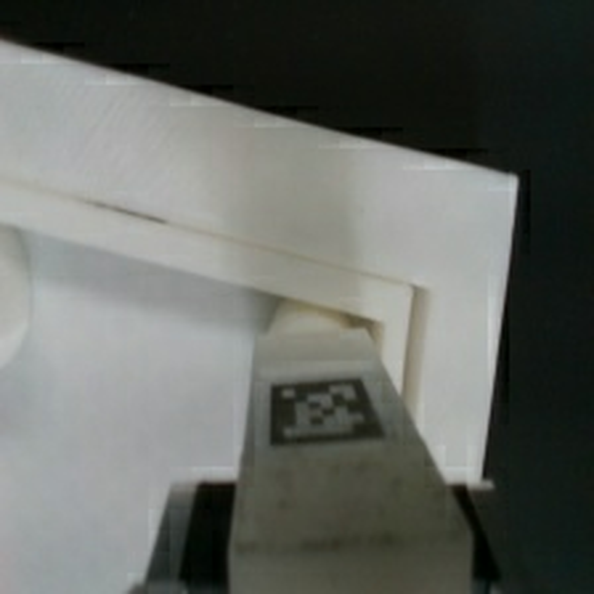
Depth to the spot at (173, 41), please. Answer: about 13.5 cm
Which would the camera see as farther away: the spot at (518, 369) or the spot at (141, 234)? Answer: the spot at (518, 369)
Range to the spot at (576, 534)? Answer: about 14.9 cm
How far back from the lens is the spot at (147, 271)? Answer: about 14.2 cm
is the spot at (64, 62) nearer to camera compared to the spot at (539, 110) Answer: yes
